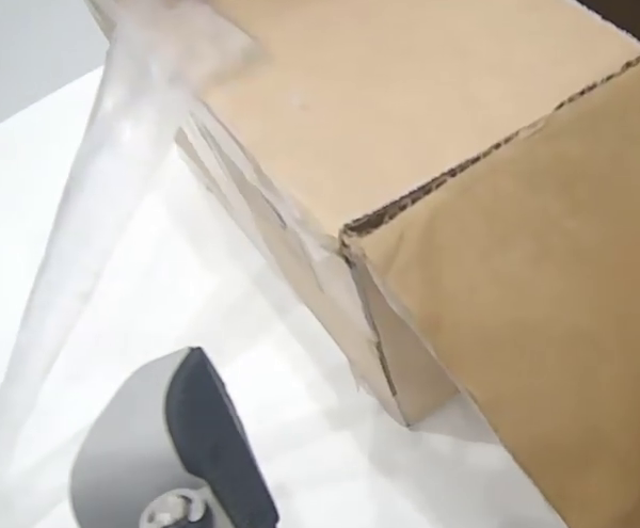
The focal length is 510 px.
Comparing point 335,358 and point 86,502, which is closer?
point 86,502

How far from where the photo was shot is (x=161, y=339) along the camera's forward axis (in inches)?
12.64

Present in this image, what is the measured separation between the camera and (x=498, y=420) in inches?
4.34

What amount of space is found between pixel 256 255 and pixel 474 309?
232 mm

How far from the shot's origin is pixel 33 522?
0.280 meters

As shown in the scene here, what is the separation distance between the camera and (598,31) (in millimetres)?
153

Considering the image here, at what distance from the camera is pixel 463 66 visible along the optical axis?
0.507ft

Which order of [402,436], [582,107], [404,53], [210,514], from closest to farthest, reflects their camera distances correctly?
[210,514]
[582,107]
[404,53]
[402,436]

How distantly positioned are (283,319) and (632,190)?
21.6 centimetres

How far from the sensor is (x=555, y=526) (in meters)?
0.210

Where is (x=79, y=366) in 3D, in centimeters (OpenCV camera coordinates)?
(-13.8, 6.0, 32.4)

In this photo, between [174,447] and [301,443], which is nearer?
[174,447]

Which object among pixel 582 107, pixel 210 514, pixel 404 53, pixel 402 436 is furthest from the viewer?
pixel 402 436

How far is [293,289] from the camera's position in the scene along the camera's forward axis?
308 mm

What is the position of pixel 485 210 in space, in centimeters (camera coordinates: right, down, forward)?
(4.0, -1.4, 12.3)

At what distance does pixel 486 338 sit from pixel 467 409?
0.498 feet

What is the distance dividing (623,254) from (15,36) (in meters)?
1.824

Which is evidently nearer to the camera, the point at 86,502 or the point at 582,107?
the point at 86,502

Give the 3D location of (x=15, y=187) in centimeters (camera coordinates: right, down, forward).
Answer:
(-20.3, -4.9, 41.0)

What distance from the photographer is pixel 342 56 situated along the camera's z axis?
164mm

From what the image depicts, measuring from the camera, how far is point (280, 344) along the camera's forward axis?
301 millimetres

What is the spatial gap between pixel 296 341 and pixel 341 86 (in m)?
0.171

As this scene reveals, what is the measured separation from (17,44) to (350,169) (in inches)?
68.57
